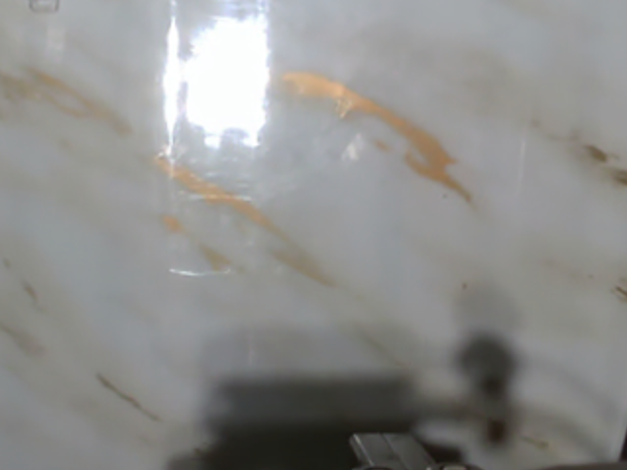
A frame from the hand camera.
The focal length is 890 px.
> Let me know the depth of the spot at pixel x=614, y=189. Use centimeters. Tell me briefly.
Depth: 44.7 cm.
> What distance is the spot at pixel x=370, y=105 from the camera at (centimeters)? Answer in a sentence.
I'd say 43.5 cm.
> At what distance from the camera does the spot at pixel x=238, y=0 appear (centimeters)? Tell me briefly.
Maybe 42.8 cm.
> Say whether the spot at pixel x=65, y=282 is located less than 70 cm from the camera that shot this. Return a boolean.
True
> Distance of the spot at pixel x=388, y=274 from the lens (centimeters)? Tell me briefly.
Somewhere near 43.9 cm.
